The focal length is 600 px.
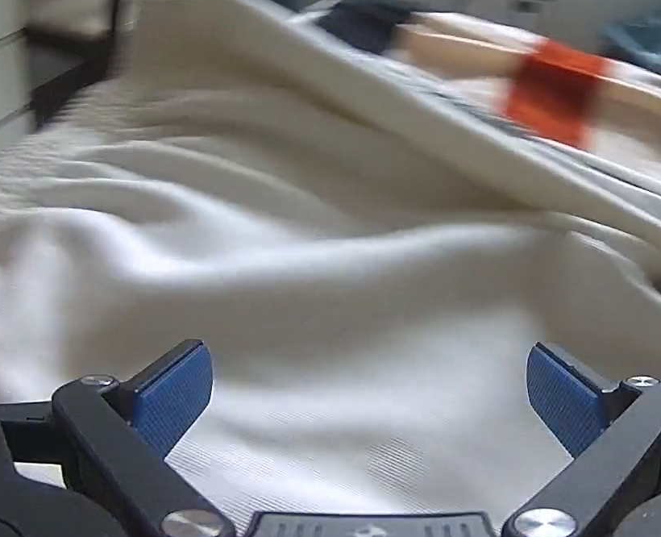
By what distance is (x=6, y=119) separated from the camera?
1.173 m

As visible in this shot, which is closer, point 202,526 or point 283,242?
point 202,526

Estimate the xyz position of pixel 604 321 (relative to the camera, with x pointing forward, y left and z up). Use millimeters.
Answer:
(307, -149, -31)

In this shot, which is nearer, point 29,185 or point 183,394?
point 183,394

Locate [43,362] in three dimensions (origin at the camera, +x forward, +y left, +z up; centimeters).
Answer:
(21.5, 11.1, -3.8)

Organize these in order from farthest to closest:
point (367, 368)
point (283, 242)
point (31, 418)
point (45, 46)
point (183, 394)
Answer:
point (45, 46)
point (283, 242)
point (367, 368)
point (183, 394)
point (31, 418)

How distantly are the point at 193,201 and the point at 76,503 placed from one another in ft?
0.768

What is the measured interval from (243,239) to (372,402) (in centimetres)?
9.9

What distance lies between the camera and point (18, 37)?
1097 mm

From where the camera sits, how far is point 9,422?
0.296ft

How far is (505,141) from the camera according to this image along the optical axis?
0.352m

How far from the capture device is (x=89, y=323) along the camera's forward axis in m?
0.231

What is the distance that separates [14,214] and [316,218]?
0.516 feet

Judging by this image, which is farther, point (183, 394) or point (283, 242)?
point (283, 242)

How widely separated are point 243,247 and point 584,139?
0.383 metres

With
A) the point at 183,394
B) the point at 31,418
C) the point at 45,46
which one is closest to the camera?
the point at 31,418

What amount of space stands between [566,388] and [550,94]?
0.509 metres

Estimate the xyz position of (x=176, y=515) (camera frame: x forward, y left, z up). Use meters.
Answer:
(0.068, 0.019, -0.030)

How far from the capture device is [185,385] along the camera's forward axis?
0.127 metres

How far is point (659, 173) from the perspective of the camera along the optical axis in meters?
0.510

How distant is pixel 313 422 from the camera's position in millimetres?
224

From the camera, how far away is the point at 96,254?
25.5cm

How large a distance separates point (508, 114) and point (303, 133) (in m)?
0.239
